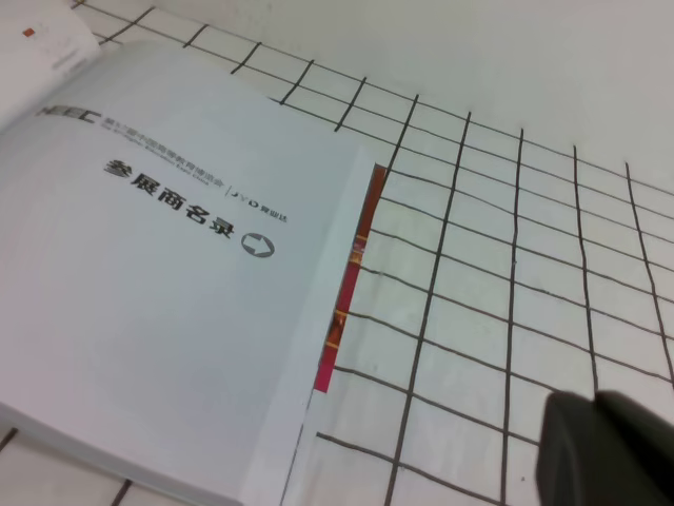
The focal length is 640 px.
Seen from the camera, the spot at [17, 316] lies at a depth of 10.5 inches.
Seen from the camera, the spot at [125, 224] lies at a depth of 12.7 inches.
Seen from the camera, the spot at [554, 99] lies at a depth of 20.8 inches.
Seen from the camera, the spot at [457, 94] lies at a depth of 21.4 inches.
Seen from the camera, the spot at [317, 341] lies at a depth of 11.9 inches.
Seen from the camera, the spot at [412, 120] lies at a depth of 20.4 inches.
